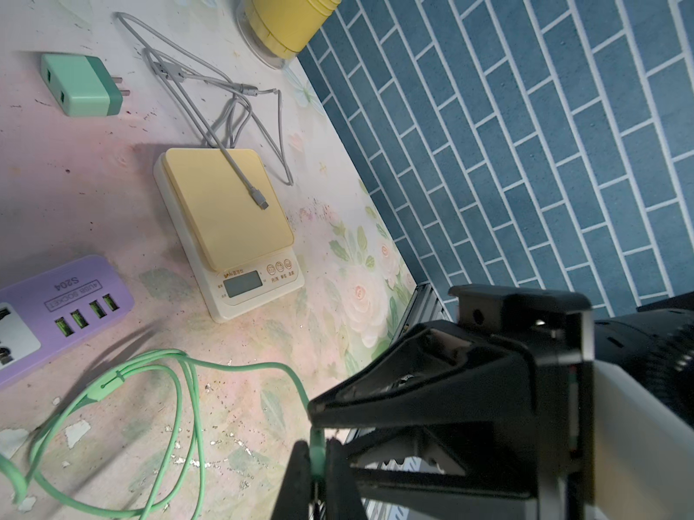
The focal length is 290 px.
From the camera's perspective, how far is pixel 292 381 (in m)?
0.340

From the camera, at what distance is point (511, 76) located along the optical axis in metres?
0.541

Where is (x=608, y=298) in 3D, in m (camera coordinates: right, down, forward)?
(0.507, 0.073, 0.625)

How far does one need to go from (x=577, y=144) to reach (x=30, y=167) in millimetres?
724

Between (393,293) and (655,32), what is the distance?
502mm

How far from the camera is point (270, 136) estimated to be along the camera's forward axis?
44.8 centimetres

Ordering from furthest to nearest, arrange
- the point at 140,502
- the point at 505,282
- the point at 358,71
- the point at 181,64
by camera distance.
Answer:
the point at 505,282 > the point at 358,71 > the point at 181,64 > the point at 140,502

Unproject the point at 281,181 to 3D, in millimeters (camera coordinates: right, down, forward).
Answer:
(-102, -110, 442)

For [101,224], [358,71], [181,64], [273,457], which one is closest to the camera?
[101,224]

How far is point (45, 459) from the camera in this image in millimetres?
168

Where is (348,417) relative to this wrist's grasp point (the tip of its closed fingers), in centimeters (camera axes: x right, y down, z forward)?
(1.0, 0.1, 1.9)

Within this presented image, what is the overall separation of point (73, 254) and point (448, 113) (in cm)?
61.6

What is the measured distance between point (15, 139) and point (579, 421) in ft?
1.266

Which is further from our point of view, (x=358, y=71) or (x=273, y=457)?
(x=358, y=71)

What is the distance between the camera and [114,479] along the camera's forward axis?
19.1 cm

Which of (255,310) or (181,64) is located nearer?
(255,310)

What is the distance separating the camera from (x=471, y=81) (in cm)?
56.4

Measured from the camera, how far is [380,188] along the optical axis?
707 millimetres

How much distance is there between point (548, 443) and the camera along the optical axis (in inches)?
4.01

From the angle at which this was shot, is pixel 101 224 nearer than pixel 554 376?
No

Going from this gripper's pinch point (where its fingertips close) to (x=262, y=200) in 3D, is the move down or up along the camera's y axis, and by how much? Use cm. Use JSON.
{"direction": "up", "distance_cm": 12.1}

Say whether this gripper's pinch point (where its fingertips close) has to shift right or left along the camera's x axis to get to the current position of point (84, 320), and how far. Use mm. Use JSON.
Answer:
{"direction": "left", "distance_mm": 177}

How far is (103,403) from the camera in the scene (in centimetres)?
19.9

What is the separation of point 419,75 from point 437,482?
63.5cm

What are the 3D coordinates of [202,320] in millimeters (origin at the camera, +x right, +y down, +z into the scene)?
(-147, 57, 280)

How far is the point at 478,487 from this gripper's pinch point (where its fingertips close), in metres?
0.058

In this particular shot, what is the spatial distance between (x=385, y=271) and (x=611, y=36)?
45.8cm
